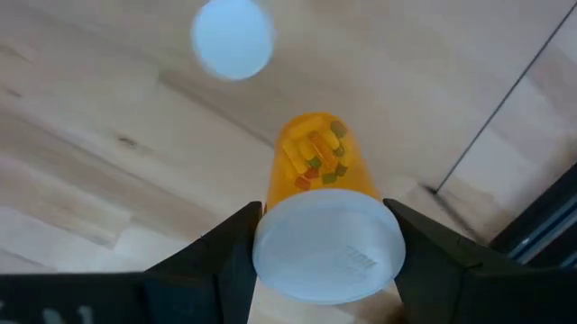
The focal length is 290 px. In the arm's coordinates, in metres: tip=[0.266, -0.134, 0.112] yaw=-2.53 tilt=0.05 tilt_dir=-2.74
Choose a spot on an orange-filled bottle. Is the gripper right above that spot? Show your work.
Orange-filled bottle: pixel (329, 248)
Where the gripper would land: (319, 212)
Gap right in the picture ≈ -0.001 m
Gap up in the picture ≈ 0.003 m
Picture right, in the arm's axes = (cos(yaw), sin(yaw)) = (cos(-2.53), sin(-2.53)) = (-0.819, -0.574)
Picture up, in the arm's axes = (-sin(yaw), cos(yaw)) = (0.574, -0.819)
Move = gap right × picture right + gap up × picture up = -0.001 × (-0.819, -0.574) + 0.003 × (0.574, -0.819) = (0.003, -0.002) m
New position = tip + move = (0.266, -0.134) + (0.003, -0.002) = (0.269, -0.136) m
Distance to move = √(0.003² + (-0.002)²) = 0.004 m
Lined up (within 0.02 m)? 0.004 < 0.02, so yes
